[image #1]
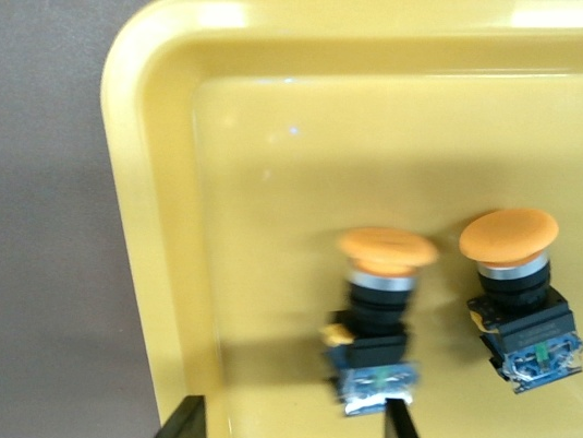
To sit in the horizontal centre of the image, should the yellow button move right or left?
left
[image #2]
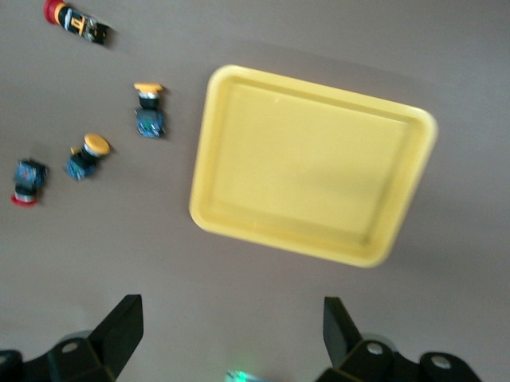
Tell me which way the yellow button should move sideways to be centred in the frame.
right
